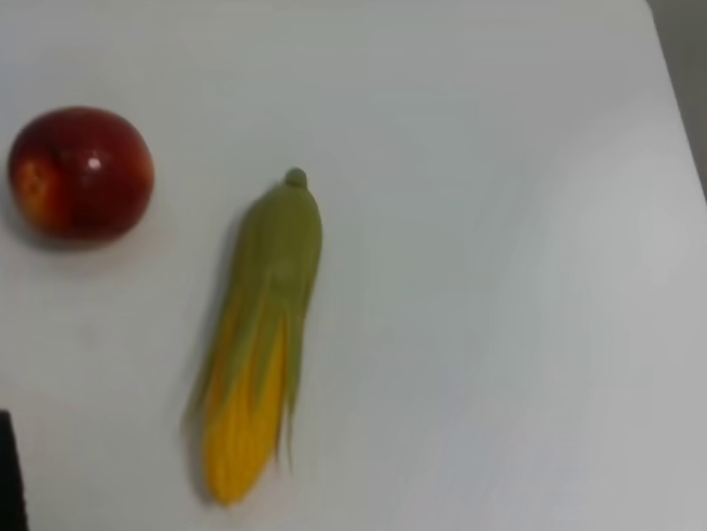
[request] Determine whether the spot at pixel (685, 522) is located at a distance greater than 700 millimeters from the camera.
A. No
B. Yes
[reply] A
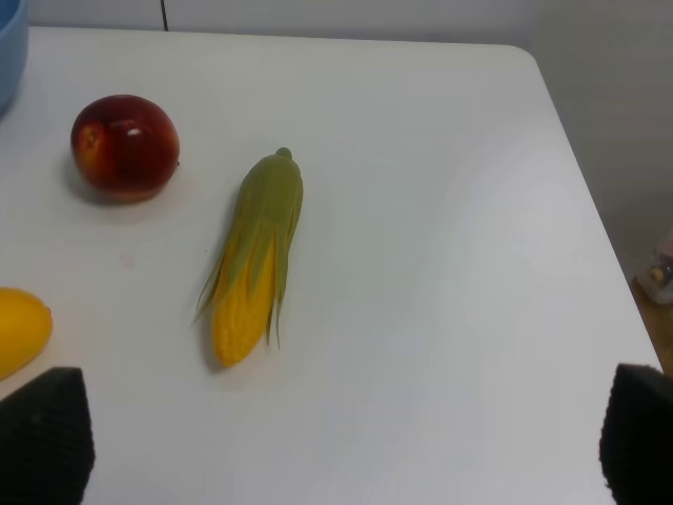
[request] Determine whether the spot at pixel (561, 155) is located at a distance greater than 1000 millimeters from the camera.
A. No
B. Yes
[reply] A
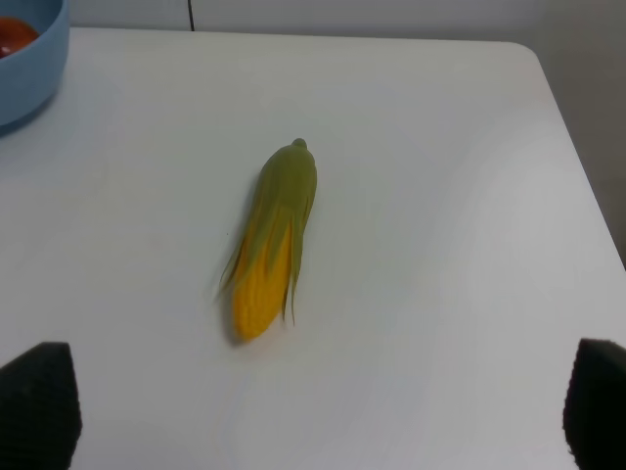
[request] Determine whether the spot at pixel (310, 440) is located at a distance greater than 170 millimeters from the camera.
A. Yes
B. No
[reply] A
